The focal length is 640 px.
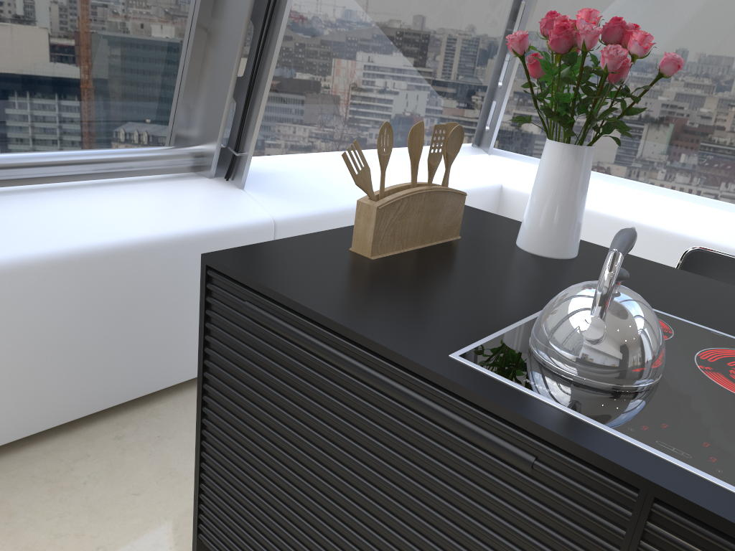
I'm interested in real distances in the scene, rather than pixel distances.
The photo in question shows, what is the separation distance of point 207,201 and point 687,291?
1.64m

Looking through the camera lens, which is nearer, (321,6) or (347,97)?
(321,6)

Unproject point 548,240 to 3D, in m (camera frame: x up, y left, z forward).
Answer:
(0.09, -0.46, 1.61)

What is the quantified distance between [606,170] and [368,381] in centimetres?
314

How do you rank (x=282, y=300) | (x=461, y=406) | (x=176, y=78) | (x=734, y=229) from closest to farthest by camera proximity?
1. (x=461, y=406)
2. (x=282, y=300)
3. (x=176, y=78)
4. (x=734, y=229)

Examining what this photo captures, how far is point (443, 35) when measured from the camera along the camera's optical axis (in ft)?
11.1

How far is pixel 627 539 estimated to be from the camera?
2.69ft

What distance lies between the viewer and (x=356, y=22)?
9.46 ft

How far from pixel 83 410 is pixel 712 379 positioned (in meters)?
1.84

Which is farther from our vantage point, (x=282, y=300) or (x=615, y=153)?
(x=615, y=153)

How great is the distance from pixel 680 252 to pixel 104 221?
8.46 ft

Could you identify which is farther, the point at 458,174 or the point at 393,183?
the point at 458,174

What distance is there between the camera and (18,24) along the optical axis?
1.92 m

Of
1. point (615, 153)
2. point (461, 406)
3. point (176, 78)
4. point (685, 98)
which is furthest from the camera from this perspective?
point (615, 153)

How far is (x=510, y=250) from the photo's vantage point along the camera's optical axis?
65.0 inches

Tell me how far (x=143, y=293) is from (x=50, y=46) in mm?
834

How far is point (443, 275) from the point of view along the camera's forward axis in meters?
1.40

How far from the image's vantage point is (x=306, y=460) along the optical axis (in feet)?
4.08

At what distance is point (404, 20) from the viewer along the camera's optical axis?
122 inches

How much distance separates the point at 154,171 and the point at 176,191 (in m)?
0.13

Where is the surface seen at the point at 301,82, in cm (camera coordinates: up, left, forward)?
(87, 30, 287)

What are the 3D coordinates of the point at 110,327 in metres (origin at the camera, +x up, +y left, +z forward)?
(-0.17, 0.83, 2.06)

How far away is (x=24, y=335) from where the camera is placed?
73.0 inches
